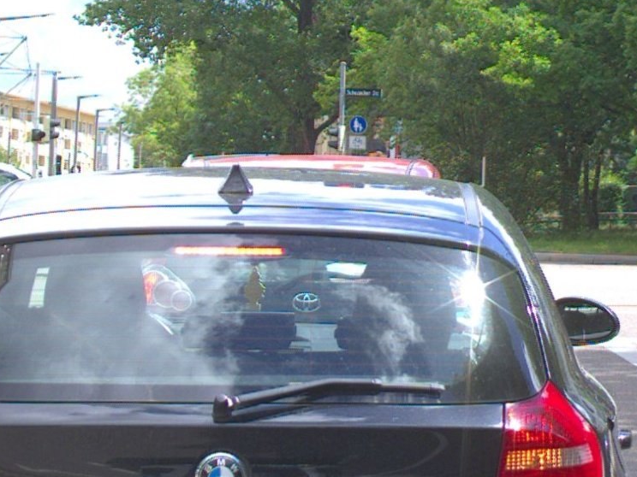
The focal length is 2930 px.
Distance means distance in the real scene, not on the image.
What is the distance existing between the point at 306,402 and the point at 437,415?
24cm

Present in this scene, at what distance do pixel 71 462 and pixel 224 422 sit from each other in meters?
0.29

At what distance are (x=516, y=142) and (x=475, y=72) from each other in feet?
7.25

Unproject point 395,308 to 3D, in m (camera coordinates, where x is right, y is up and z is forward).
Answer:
(0.18, -0.16, 6.76)

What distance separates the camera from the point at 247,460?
17.3 ft

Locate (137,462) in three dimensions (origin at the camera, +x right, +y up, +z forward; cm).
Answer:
(-33, -40, 530)

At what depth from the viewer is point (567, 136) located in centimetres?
7041

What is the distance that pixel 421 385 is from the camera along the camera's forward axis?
5.93 m

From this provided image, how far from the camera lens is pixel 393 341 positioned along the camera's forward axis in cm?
683

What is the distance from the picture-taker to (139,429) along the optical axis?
5309 millimetres

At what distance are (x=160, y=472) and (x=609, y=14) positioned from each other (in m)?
59.0

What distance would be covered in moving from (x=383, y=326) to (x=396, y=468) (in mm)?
1462

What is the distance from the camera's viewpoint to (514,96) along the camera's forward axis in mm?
68559

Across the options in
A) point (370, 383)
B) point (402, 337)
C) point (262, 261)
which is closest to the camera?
point (262, 261)

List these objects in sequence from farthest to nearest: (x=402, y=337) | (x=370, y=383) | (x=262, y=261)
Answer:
(x=402, y=337) → (x=370, y=383) → (x=262, y=261)

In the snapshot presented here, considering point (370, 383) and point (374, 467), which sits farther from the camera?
point (370, 383)

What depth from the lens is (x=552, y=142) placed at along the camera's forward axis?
70.2 m

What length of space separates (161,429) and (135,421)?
77mm

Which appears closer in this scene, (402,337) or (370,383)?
(370,383)

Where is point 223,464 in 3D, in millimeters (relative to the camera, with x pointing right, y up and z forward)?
(-174, -410, 5364)

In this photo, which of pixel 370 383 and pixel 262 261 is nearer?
pixel 262 261

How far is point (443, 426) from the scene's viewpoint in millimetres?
5444

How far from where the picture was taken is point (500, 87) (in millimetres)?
67951
